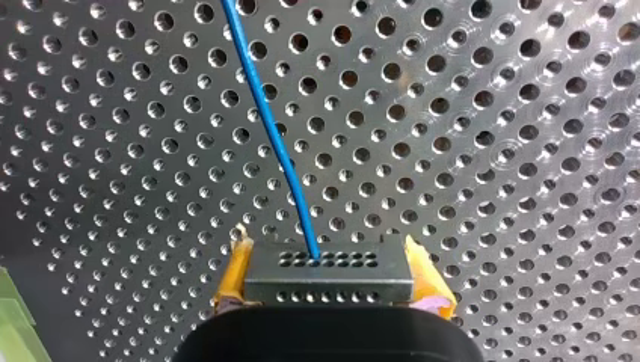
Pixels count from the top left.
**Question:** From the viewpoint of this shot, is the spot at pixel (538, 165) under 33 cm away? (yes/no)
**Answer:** Yes

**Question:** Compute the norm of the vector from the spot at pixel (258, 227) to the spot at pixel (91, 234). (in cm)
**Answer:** 10.7 cm

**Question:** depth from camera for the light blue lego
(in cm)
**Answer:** Not in this picture

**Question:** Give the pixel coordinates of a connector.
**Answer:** (328, 279)

